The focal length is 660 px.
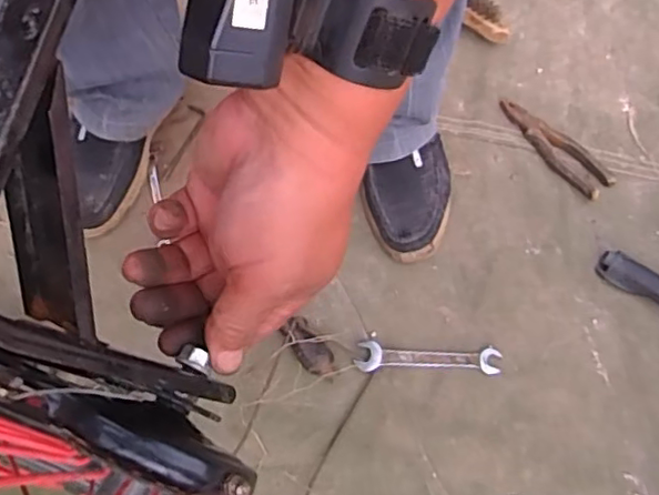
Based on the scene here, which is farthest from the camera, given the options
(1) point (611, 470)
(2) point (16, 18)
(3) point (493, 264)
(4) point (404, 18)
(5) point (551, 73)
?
(5) point (551, 73)

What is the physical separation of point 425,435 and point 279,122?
0.497 meters

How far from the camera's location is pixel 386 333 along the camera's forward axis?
2.413 ft

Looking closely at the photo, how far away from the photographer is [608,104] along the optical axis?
2.741ft

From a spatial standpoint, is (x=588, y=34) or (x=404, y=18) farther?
(x=588, y=34)

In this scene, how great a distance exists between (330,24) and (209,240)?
129mm

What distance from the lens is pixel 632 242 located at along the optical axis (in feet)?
2.448

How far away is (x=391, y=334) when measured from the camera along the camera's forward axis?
2.411ft

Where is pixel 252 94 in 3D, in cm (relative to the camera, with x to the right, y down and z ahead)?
(-3.2, -6.4, 27.5)

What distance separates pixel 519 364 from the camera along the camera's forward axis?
705 millimetres

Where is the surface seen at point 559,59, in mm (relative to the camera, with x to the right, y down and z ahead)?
(302, -247, 862)

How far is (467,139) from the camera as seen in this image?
0.818 metres

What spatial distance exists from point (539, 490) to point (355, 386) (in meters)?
0.210

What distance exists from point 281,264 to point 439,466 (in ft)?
1.548

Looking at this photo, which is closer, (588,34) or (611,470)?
(611,470)

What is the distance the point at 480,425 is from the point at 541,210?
10.36 inches

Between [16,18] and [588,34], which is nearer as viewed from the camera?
[16,18]

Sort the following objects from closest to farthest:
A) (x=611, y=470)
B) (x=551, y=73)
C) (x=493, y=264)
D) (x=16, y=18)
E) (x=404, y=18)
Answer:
(x=16, y=18)
(x=404, y=18)
(x=611, y=470)
(x=493, y=264)
(x=551, y=73)

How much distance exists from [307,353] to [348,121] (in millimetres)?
473

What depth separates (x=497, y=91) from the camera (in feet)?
2.744

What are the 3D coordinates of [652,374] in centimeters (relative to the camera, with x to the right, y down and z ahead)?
(34.1, 13.4, 69.3)

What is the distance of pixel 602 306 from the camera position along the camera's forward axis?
0.727 meters

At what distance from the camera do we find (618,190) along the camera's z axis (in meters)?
0.781
